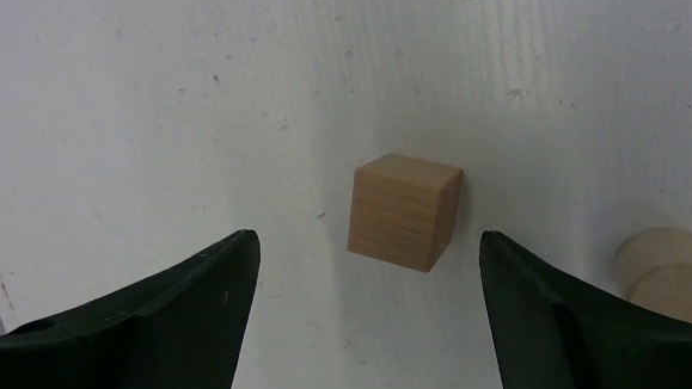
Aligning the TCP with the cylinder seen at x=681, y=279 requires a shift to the right.
